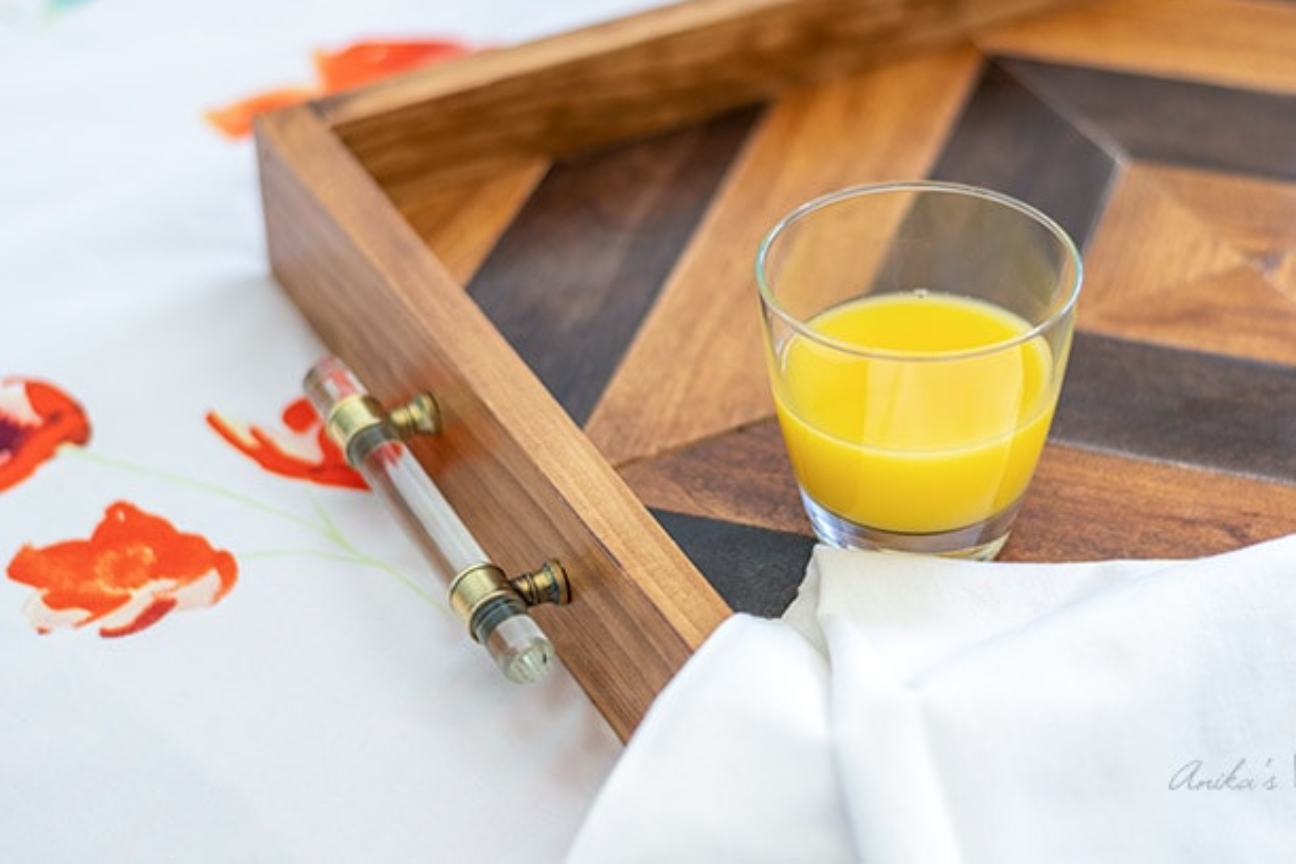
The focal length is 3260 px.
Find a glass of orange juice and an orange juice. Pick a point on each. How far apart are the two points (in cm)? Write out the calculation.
Glass of orange juice: at (918, 358), depth ≈ 81.1 cm
Orange juice: at (915, 409), depth ≈ 82.2 cm
Gap across the image ≈ 1.3 cm
Depth gap = 82.2 - 81.1 = 1.1 cm
Total distance = sqrt(gap across the image^2 + depth gap^2) = sqrt(1.3^2 + 1.1^2) = 1.7 cm
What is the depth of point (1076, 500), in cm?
89.6
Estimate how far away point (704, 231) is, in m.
1.028
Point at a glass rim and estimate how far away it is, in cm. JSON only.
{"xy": [920, 187], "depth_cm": 89.0}
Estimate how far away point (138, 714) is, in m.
0.857
